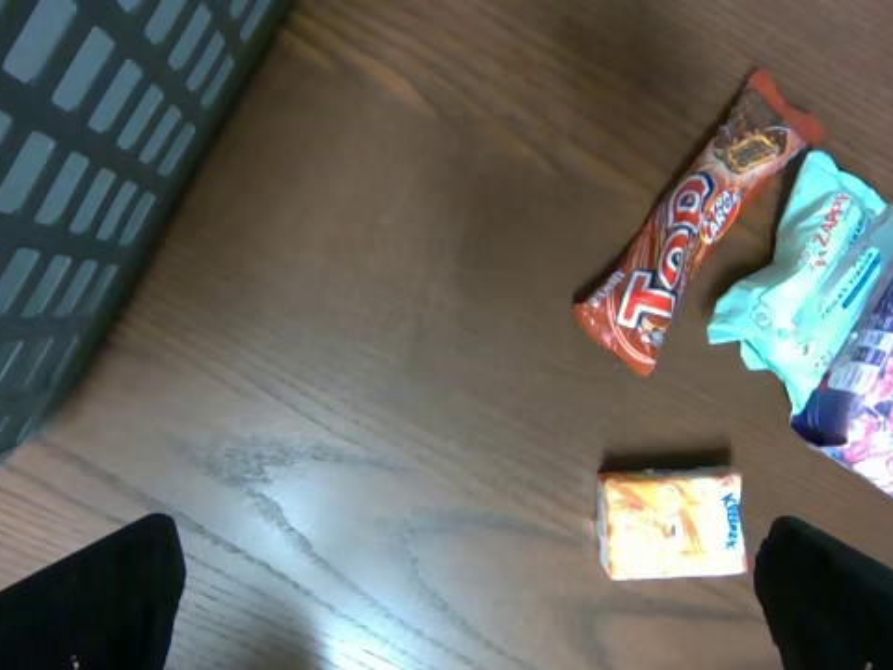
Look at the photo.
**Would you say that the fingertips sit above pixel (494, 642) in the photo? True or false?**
True.

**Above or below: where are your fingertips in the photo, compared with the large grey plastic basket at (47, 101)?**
The fingertips appear below the large grey plastic basket at (47, 101) in the photo.

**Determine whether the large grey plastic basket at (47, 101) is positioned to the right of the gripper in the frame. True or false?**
false

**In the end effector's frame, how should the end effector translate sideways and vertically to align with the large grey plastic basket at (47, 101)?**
Go 12.3 centimetres left and 5.7 centimetres up.

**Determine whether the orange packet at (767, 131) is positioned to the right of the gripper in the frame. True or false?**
true

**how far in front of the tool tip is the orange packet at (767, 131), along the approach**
26.8 centimetres along the approach axis.

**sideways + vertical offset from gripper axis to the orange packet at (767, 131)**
The gripper should go 16.1 centimetres right and 2.9 centimetres up.

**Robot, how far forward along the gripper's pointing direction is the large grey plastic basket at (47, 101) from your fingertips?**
11.7 centimetres ahead.

